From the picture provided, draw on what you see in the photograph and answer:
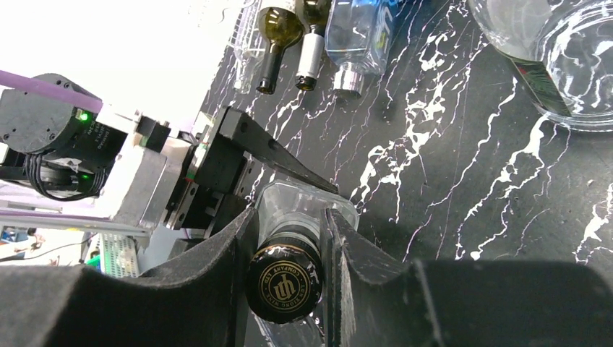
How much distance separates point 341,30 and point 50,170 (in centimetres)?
30.3

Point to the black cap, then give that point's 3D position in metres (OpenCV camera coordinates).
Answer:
(284, 283), at (-0.008, 0.038, 0.111)

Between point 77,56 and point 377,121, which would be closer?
point 377,121

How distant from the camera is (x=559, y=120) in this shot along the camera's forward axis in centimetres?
22.3

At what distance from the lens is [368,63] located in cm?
34.0

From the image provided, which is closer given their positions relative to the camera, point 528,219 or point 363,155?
point 528,219

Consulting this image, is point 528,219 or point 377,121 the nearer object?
point 528,219

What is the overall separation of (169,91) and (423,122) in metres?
0.673

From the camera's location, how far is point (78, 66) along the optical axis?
667 millimetres

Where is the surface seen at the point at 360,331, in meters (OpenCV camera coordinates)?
(0.011, 0.031, 0.063)

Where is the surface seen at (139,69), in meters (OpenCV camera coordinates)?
(-0.393, -0.250, 0.727)

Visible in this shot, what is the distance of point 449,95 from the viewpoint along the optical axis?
30.6 centimetres

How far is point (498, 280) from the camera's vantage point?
0.033m

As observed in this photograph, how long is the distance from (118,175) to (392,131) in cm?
27.1

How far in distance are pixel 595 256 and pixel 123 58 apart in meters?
0.846

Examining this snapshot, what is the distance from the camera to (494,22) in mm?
159

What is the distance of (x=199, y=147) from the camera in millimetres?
222

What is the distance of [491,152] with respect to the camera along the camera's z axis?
26.7 cm
